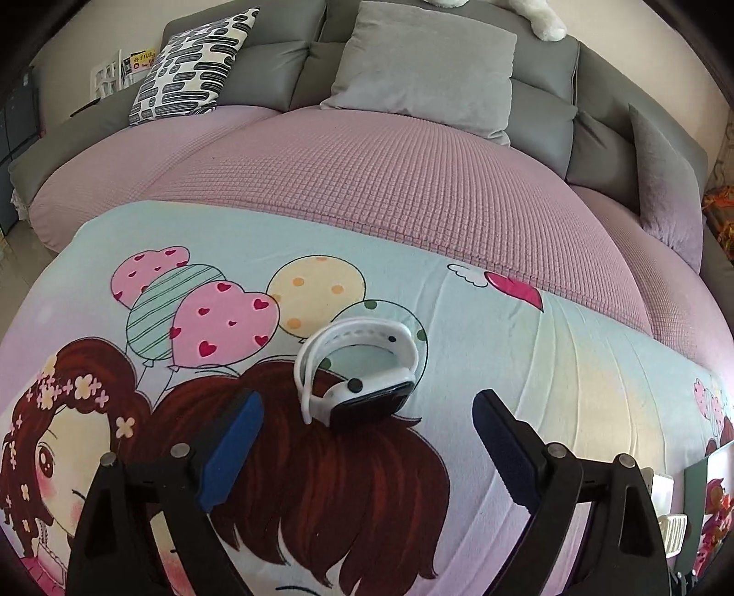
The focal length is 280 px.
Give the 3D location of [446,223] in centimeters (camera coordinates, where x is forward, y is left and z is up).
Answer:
(24.1, -7.4, 8.4)

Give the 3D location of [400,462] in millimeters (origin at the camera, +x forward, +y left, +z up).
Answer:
(109, -15, -63)

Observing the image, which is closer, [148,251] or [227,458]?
[227,458]

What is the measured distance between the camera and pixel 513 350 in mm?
154

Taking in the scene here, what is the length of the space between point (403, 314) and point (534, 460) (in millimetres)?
109

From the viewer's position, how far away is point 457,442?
118 millimetres

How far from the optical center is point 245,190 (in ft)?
0.80

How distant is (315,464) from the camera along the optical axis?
0.341 feet

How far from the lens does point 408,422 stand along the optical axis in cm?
12.2

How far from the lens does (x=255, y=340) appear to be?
0.14 m

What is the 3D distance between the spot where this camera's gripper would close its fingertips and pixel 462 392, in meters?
0.05

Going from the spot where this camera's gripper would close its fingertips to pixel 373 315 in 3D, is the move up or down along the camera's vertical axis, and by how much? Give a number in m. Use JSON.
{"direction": "up", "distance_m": 0.035}

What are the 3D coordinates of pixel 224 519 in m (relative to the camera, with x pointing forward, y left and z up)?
(0.081, 0.057, -0.082)

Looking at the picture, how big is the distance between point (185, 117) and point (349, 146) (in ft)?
1.77

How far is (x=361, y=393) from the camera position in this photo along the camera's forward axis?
99mm

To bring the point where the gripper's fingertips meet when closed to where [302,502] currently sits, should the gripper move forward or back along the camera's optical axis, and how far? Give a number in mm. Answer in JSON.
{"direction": "back", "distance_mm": 38}

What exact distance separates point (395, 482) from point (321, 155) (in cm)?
33.5

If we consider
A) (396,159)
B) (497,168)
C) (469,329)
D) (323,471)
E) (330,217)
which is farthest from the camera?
(497,168)

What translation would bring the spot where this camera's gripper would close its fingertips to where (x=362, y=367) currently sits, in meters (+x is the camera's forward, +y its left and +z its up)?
(0.006, 0.001, 0.009)

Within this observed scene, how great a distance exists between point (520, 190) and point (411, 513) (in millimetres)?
381

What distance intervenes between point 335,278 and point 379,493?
12.1 cm

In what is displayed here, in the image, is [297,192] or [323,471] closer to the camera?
[323,471]

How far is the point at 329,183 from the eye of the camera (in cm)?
26.0

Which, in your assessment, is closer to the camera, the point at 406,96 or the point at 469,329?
the point at 469,329

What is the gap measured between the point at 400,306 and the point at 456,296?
41mm

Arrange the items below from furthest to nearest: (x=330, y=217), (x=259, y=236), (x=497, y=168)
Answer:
(x=497, y=168) → (x=330, y=217) → (x=259, y=236)

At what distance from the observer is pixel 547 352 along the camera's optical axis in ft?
0.51
